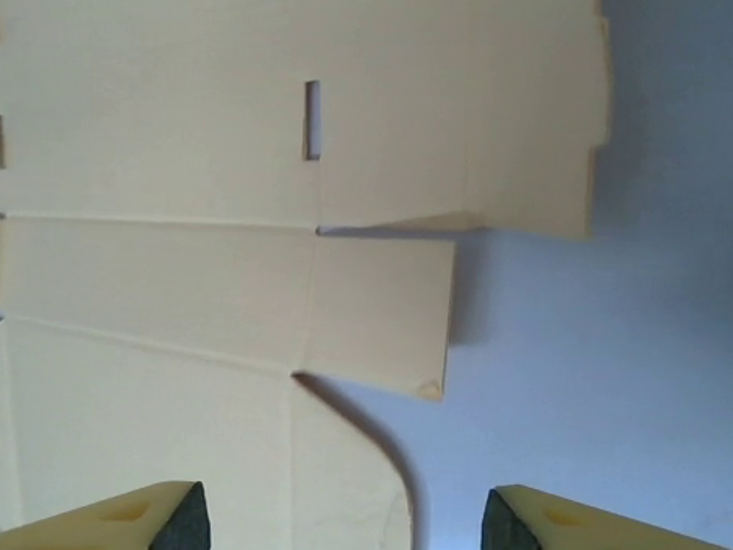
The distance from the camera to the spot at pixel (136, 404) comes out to 204 mm.
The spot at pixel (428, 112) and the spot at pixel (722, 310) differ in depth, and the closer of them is the spot at pixel (722, 310).
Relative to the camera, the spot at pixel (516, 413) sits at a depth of 141 mm.
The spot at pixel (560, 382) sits 136 mm from the camera.
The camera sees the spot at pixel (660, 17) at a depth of 123 mm.
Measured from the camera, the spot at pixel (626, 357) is 129 mm away.
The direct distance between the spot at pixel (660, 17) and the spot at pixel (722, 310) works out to 58 mm.
